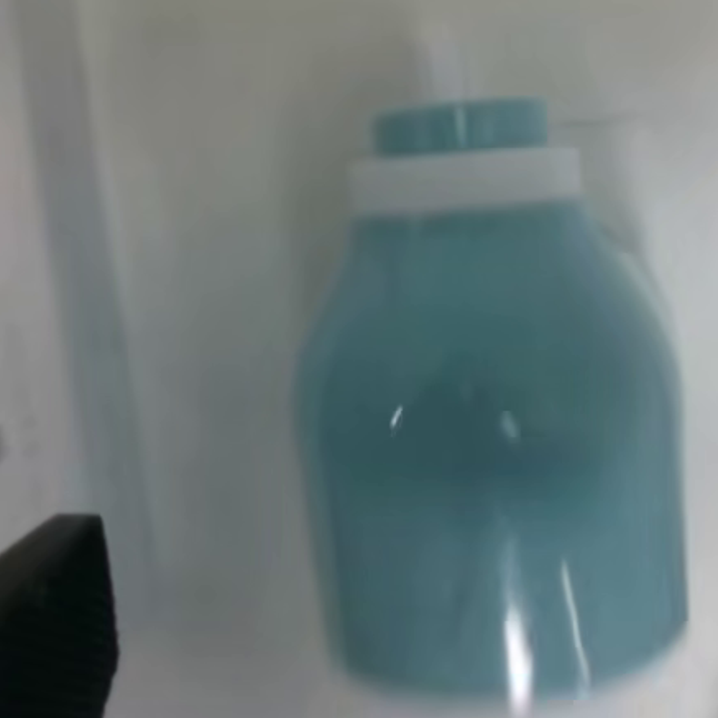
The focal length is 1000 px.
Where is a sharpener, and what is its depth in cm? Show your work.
Position in the image: (492, 429)
Edges: (297, 415), (678, 400)
Apparent size = sqrt((678 - 297)**2 + (415 - 400)**2) = 381 px
Physical size ~ 8.1 cm
Depth = focal length * physical size / apparent size = 1000 * 8.1 / 381 = 21.3 cm
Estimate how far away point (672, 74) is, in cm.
19.4
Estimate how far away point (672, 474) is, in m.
0.211
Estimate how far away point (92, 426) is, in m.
0.217
